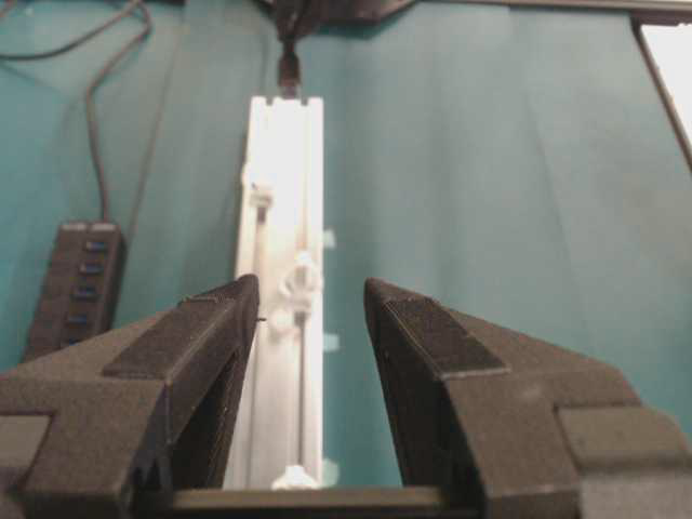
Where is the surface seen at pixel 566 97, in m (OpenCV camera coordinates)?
(0.220, -0.149, 0.646)

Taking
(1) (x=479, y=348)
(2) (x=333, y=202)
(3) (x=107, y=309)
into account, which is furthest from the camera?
(2) (x=333, y=202)

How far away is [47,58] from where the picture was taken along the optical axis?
656 mm

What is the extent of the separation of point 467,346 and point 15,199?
0.527 metres

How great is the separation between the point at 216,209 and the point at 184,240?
3.9 cm

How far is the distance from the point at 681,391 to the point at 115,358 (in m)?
0.459

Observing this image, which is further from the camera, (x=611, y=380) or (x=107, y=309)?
(x=107, y=309)

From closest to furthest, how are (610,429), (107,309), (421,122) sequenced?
(610,429)
(107,309)
(421,122)

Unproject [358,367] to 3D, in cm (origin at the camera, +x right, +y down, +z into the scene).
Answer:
(1.8, 7.5, 46.5)

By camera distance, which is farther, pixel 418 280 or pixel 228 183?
pixel 228 183

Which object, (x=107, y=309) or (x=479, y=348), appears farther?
(x=107, y=309)

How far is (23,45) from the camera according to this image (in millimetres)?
667

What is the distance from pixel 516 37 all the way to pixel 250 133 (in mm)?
310

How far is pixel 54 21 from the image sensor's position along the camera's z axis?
2.271 feet

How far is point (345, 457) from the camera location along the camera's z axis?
426 mm

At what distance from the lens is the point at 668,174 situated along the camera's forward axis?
1.932 ft

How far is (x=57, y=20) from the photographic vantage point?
69.3 centimetres

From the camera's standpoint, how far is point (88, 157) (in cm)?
57.8

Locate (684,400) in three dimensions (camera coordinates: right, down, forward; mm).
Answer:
(236, 97, 457)

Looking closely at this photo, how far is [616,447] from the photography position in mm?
73

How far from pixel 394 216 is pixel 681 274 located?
223 mm

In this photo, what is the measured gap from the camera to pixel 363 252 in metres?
0.524

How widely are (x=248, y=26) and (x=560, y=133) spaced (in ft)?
1.063
